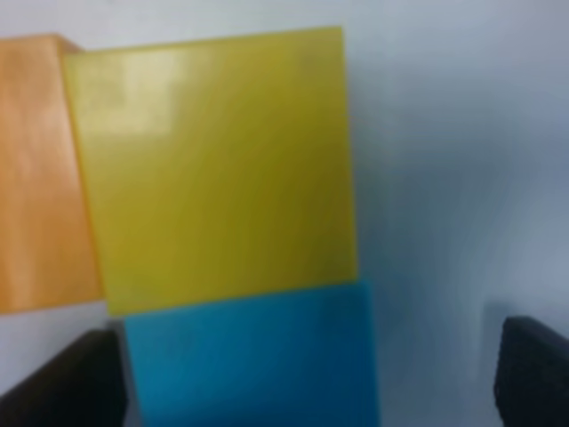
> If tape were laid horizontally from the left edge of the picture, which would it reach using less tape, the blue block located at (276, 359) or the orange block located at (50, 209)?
The orange block
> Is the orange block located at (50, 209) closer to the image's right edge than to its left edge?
No
